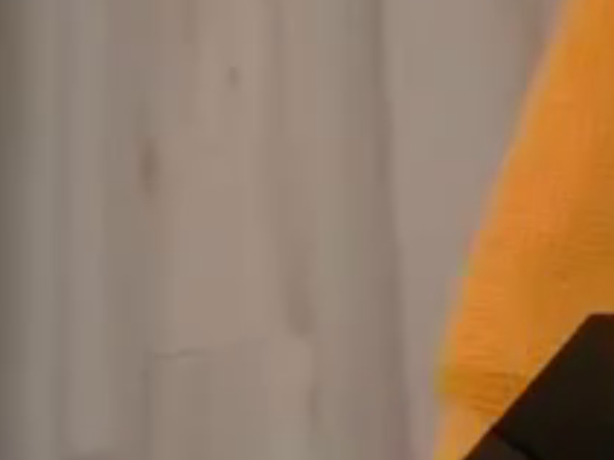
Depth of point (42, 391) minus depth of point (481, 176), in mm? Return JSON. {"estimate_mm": 68}
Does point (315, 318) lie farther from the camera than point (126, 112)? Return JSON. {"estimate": false}
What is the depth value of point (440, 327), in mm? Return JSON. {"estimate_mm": 179}
